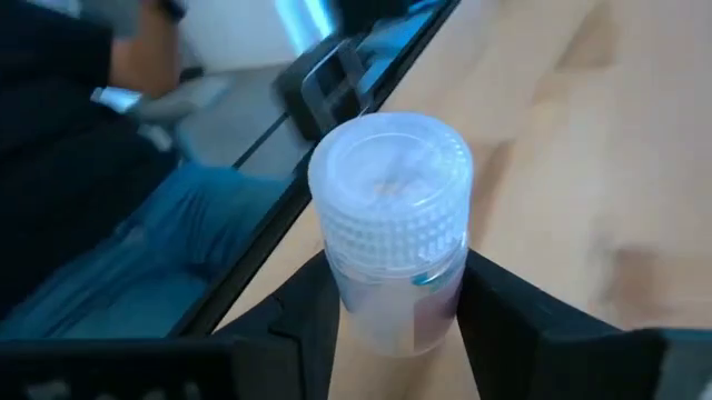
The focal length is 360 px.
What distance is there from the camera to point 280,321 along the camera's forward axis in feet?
0.21

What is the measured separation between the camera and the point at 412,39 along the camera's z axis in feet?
1.05

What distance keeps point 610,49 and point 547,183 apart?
0.12 metres

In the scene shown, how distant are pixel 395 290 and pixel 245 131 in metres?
2.35

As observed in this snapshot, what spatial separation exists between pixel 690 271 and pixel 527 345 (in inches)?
3.59

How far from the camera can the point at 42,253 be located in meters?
0.43

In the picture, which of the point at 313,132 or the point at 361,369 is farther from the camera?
the point at 313,132

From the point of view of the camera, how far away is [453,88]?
240 mm

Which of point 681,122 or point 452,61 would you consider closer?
point 681,122

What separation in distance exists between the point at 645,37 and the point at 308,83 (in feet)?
0.67

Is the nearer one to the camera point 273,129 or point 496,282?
point 496,282

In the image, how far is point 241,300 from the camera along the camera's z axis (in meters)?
0.16

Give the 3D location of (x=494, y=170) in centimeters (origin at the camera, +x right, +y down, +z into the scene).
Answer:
(6.3, -1.5, 17.2)

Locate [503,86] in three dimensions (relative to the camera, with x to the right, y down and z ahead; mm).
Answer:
(88, -72, 223)

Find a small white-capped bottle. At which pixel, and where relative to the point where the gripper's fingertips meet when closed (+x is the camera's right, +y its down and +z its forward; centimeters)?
[392,238], offset (-0.5, -1.2, -4.3)

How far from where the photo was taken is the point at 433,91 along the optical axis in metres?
0.24

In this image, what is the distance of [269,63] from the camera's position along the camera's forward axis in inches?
118.64

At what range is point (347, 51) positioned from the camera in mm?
214
